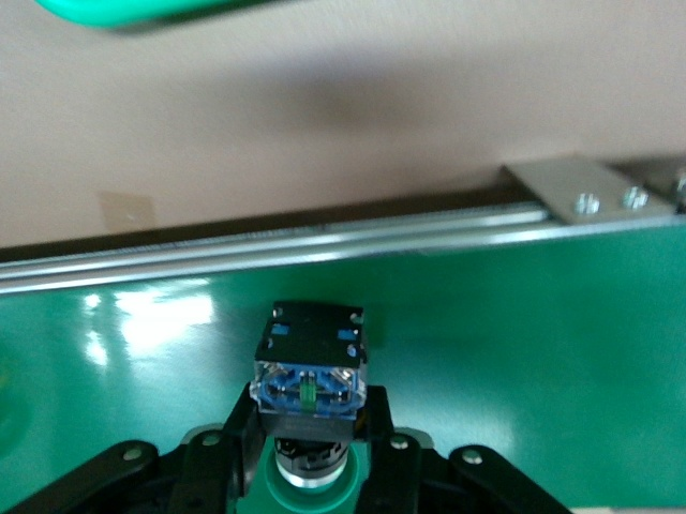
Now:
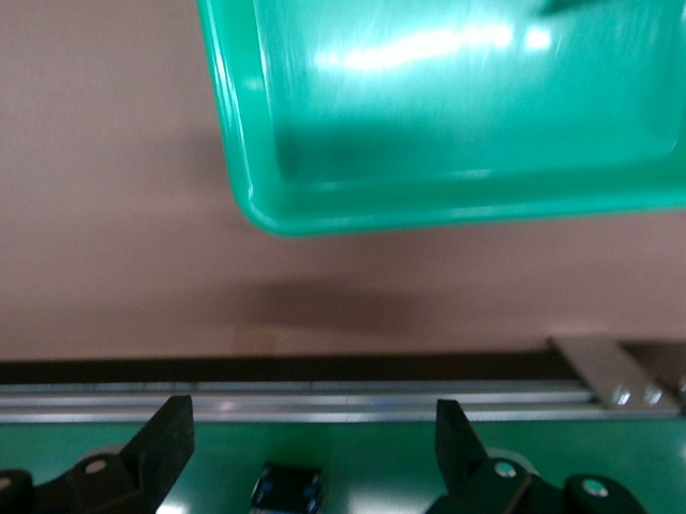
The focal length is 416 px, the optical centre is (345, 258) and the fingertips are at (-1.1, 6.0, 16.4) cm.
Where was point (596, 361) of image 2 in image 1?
[560, 179]
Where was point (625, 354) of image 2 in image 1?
[605, 170]
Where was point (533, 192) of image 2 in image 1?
out of view
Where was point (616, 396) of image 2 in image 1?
[580, 207]
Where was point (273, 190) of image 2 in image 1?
out of view
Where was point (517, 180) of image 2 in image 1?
out of view
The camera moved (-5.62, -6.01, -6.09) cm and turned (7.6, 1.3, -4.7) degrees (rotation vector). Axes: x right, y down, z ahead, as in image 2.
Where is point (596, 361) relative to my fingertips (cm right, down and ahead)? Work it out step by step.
Same point in image 1: (560, 179)
Lens distortion: small
Corrected for the turn = (560, 179) rotated by (-7.6, -1.3, 4.7) degrees = (549, 253)
Shift in y = 253 - 361 = -108 px
Pixels from centre = 253 - 258 = -5 px
Depth = (focal length · move down - pixels from centre · move ahead) / shift = (416 · (-6.01) - (-5) · (-6.09)) / (-108) = (-2500.16 - 30.45) / (-108) = -2530.61 / (-108) = 23.4 cm
Right of the camera ≈ 14.3 cm
Down from the camera ≈ 5.8 cm
Offset = (right, down, depth) - fingertips = (14.3, 5.8, 23.4) - (-1.1, 6.0, 16.4) = (15.4, -0.2, 7.0) cm
Is that point where the fingertips would close? no
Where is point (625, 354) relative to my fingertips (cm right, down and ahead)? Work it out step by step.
Same point in image 1: (605, 170)
Lens distortion: small
Corrected for the turn = (605, 170) rotated by (-7.6, -1.3, 4.7) degrees = (592, 248)
Shift in y = 248 - 354 = -106 px
Pixels from centre = 248 - 258 = -10 px
Depth = (focal length · move down - pixels from centre · move ahead) / shift = (416 · (-6.01) - (-10) · (-6.09)) / (-106) = (-2500.16 - 60.9) / (-106) = -2561.06 / (-106) = 24.2 cm
Right of the camera ≈ 16.5 cm
Down from the camera ≈ 5.7 cm
Offset = (right, down, depth) - fingertips = (16.5, 5.7, 24.2) - (-1.1, 6.0, 16.4) = (17.6, -0.3, 7.8) cm
Is that point where the fingertips would close? no
